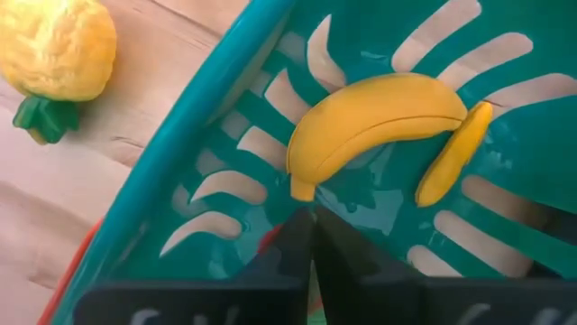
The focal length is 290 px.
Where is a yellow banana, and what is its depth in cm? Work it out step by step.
Position in the image: (399, 106)
Endpoints: (286, 164), (445, 86)
Apparent span = sqrt((445 - 286)^2 + (164 - 86)^2) = 177 px
Actual span ≈ 8.7 cm
Distance from the camera = focal length * actual span / apparent span = 290 * 8.7 / 177 = 14.3 cm
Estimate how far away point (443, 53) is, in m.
0.16
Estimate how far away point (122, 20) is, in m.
0.16
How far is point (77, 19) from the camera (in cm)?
12.8
